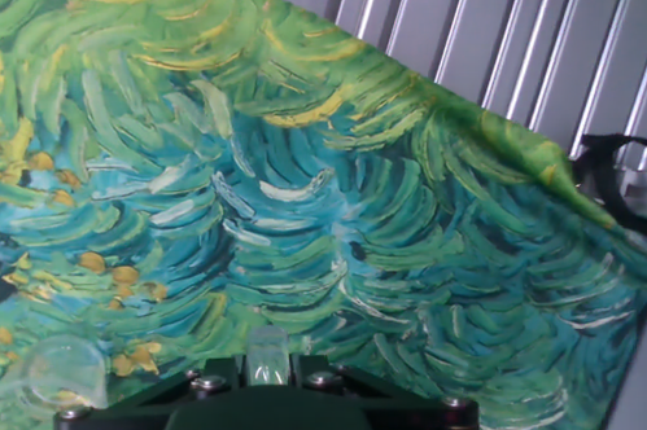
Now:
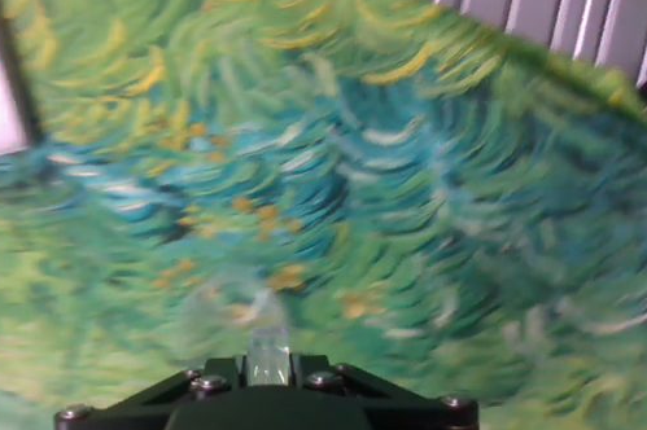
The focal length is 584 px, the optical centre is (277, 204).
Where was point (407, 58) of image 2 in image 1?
[320, 101]
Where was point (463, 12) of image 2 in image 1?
[388, 54]
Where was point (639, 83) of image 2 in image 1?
[572, 158]
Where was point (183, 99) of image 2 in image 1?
[26, 119]
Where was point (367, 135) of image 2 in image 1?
[263, 187]
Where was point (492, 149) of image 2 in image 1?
[405, 219]
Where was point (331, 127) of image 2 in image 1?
[219, 174]
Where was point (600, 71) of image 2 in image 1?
[535, 140]
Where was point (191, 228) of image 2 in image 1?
[19, 288]
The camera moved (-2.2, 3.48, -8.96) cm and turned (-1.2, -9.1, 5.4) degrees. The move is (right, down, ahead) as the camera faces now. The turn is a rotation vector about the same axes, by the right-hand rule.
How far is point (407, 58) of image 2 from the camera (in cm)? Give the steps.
Same point in image 1: (320, 101)
Lens distortion: small
Without the rotation = (320, 101) rotated by (1.2, 9.1, -5.4) degrees = (405, 78)
Shift in y = 78 - 58 = 20 px
Pixels from centre = 78 - 204 = -126 px
Depth = (focal length · move down - pixels from centre · move ahead) / shift = (584 · 3.48 - (-126) · (-8.96)) / 20 = (2032.32 - 1128.96) / 20 = 903.36 / 20 = 45.2 cm
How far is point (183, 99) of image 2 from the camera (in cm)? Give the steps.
Same point in image 1: (26, 119)
Lens distortion: small
Without the rotation = (26, 119) rotated by (1.2, 9.1, -5.4) degrees = (122, 130)
Shift in x = 122 - 183 = -61 px
Pixels from centre = 122 - 277 = -155 px
Depth = (focal length · move right - pixels from centre · move ahead) / shift = (584 · (-2.2) - (-155) · (-8.96)) / (-61) = (-1284.8 - 1388.8) / (-61) = -2673.6 / (-61) = 43.8 cm
